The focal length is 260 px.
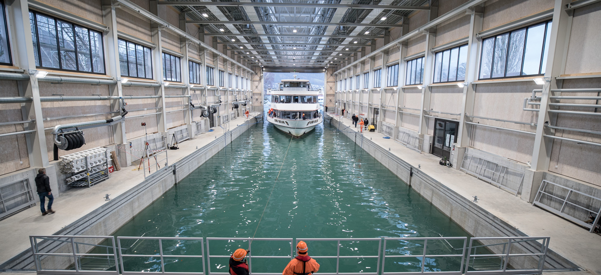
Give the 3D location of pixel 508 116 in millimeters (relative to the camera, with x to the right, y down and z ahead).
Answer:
(6778, -690, 8453)

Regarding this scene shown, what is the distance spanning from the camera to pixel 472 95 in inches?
396

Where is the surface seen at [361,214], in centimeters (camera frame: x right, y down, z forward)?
(198, 252, 843)

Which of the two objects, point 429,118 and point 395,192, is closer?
point 395,192

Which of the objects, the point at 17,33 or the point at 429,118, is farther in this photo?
the point at 429,118

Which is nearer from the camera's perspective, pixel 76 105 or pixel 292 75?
pixel 76 105

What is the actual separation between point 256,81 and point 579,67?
42523 mm

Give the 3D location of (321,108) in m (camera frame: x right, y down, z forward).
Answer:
(4.91, -6.93, 62.00)

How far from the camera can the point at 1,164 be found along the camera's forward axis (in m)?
6.33

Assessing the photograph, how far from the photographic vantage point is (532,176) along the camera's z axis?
6.90 metres

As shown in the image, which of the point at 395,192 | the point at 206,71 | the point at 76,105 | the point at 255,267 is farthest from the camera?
the point at 206,71

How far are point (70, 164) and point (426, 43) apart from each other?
50.8 feet

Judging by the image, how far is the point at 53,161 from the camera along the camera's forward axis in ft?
24.8

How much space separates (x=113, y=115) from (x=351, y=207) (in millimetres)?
9637

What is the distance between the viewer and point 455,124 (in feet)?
37.1

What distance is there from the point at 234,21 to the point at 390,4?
837cm

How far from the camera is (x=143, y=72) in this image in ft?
40.9

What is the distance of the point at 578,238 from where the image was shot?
5.36m

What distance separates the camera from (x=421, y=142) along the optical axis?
13.8 meters

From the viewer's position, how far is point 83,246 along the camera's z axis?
20.4 ft

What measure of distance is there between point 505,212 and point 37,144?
480 inches

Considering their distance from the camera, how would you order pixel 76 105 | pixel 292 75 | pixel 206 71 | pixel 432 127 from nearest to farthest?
pixel 76 105
pixel 432 127
pixel 206 71
pixel 292 75

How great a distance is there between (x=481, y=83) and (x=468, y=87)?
0.54 meters
